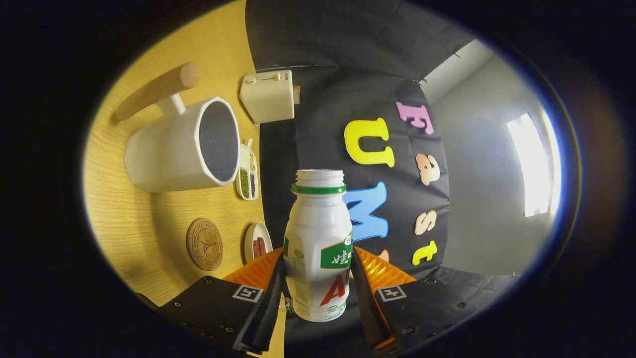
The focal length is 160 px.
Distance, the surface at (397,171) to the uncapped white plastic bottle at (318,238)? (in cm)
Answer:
95.0 centimeters
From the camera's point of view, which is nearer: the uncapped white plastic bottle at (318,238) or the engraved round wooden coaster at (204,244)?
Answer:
the uncapped white plastic bottle
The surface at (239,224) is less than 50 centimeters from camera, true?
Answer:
yes
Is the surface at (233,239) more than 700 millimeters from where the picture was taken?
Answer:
no
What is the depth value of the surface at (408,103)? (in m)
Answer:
0.979 meters
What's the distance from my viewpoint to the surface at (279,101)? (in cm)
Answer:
50.7 centimeters
